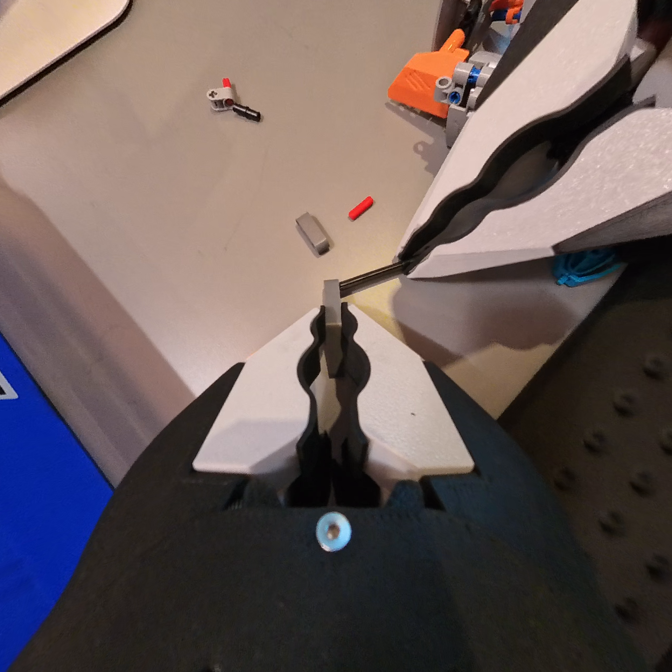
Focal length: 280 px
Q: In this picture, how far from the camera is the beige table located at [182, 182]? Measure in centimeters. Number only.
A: 17
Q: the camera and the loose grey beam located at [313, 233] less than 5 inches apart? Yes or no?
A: no
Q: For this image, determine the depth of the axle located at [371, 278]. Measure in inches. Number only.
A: 6
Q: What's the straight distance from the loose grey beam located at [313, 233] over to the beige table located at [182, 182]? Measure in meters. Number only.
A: 0.09
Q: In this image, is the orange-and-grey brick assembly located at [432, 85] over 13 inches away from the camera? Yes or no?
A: no
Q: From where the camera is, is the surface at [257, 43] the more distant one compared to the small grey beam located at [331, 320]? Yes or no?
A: yes
